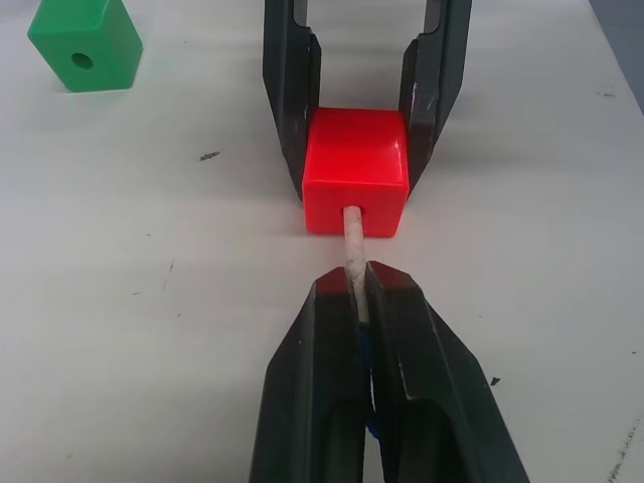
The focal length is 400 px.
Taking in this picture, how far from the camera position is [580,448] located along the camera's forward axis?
94mm

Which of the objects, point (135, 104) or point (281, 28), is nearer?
point (281, 28)

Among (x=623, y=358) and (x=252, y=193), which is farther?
(x=252, y=193)

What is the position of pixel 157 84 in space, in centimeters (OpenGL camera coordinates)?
(-7.1, 6.8, -17.0)

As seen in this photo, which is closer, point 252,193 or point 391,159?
point 391,159

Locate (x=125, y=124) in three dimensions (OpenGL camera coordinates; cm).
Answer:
(-8.0, 4.7, -15.9)

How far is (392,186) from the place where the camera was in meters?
0.105

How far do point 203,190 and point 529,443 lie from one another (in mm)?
122

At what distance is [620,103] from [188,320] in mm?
178

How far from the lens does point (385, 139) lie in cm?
11.2

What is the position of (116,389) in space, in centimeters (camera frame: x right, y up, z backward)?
(-5.6, -4.1, -10.7)

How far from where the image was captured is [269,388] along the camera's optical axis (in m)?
0.063

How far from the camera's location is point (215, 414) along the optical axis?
0.333 feet

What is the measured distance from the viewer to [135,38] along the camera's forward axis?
0.572ft

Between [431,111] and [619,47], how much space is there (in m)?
0.124

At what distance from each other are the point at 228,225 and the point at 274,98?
0.044m

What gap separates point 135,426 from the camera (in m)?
0.101

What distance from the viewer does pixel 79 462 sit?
0.322 ft

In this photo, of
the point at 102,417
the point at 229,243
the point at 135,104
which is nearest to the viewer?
the point at 102,417

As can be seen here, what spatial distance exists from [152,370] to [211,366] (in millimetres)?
17

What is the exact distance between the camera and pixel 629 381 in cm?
10.2

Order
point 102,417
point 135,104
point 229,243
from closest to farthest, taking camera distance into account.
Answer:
point 102,417 → point 229,243 → point 135,104
